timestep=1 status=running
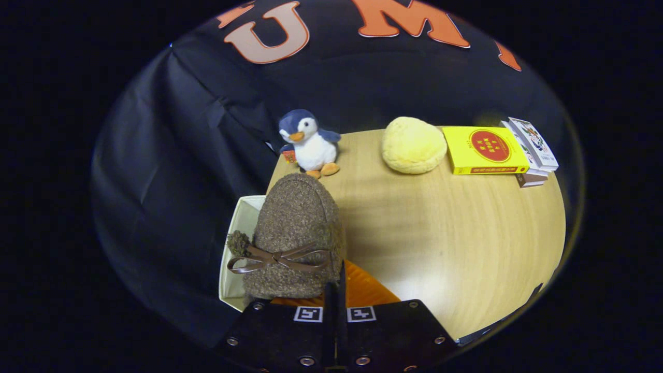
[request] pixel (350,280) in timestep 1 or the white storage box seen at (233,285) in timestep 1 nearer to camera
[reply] pixel (350,280) in timestep 1
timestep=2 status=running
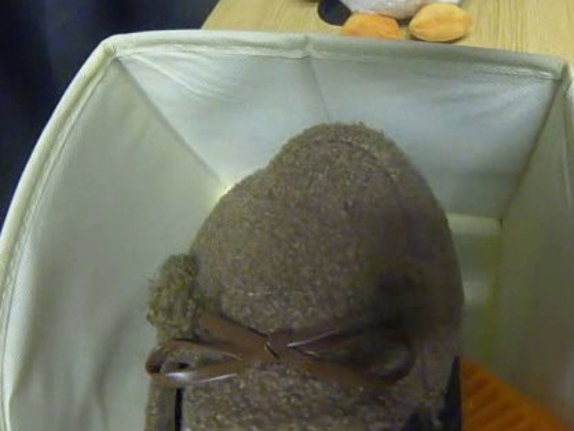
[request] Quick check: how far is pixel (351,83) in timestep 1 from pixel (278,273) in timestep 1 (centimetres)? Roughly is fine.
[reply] 62 cm
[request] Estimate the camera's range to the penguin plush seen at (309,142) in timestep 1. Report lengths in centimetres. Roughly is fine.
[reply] 43 cm
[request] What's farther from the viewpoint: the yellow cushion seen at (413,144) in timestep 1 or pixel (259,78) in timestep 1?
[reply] pixel (259,78) in timestep 1
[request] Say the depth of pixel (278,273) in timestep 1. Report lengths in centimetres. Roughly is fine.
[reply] 9 cm
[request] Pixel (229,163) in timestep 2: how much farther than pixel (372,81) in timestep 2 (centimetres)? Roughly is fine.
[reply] 11 cm
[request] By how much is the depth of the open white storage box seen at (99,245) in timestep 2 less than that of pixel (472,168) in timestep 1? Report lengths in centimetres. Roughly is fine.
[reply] 12 cm
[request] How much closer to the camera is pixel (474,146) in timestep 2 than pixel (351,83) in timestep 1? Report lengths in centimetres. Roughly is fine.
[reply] 28 cm
